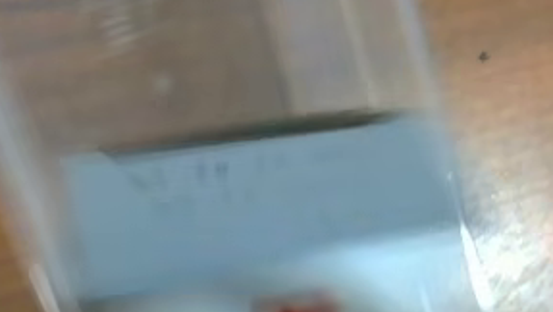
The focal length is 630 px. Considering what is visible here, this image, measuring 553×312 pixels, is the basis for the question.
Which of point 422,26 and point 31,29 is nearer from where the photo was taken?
point 31,29

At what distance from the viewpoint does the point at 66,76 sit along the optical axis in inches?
10.19

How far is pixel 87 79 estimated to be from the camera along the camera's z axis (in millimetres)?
262

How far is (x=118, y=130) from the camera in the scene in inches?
10.54

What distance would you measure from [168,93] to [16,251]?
92mm

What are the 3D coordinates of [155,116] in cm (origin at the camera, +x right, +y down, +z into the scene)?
(-5.3, -1.7, 27.3)

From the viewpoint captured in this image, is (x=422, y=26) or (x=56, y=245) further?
(x=422, y=26)

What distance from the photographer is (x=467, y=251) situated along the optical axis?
1.104 feet

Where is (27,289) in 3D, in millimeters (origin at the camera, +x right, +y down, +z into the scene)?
(-105, 56, 261)

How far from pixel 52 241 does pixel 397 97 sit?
0.574 feet

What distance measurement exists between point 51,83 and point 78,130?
21mm

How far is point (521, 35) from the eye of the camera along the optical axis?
0.34m

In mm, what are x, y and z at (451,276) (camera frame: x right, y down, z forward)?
(95, 65, 335)

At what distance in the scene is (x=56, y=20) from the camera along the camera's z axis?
0.26m

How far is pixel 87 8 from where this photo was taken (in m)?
0.26

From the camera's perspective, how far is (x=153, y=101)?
27.2cm

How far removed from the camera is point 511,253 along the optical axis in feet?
1.14

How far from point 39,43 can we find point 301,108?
117mm

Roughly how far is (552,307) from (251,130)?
8.36 inches

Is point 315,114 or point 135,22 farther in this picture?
point 315,114

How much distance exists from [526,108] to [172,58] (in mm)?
194
